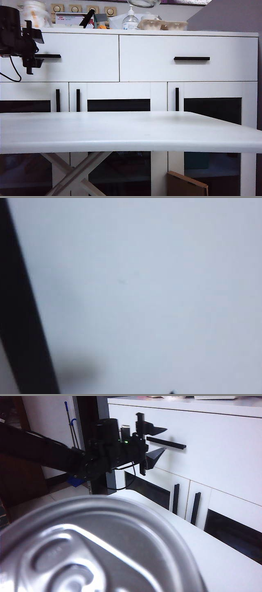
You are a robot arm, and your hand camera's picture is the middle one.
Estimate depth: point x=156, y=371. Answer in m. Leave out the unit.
0.138
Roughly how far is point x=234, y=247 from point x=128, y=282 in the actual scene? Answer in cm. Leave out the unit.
3.9
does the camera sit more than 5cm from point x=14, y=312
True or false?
True
